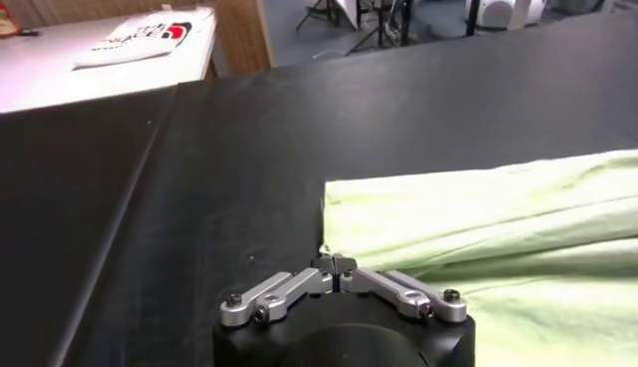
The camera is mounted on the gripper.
| depth of the green cloth near (479, 215) (inches) | 11 |
| the spot at pixel (92, 286) camera depth (inches) | 10 |
| estimated 3D distance, the spot at pixel (29, 148) to the green cloth near (479, 215) (inches) | 22 |
| depth at the spot at pixel (181, 258) (inches) | 11 |
